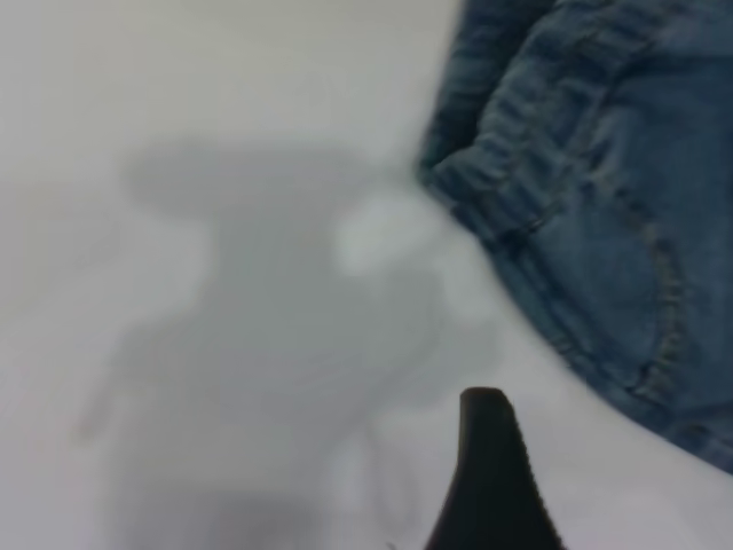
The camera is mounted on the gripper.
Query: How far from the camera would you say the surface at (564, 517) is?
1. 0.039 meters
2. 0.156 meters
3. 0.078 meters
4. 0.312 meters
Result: 4.
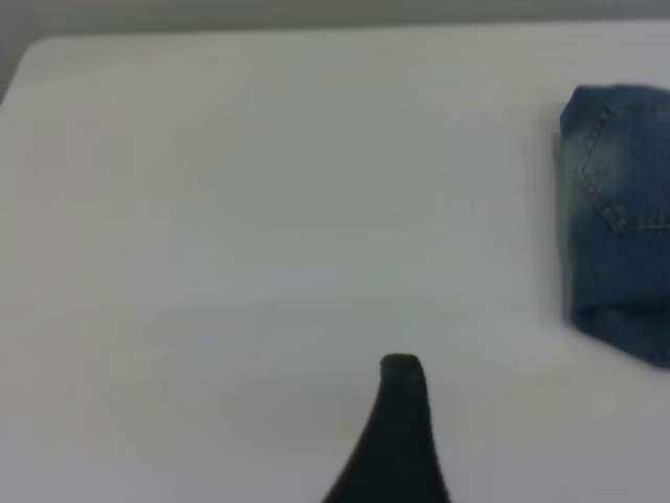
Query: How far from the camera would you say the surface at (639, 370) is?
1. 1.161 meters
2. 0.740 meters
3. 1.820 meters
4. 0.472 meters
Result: 4.
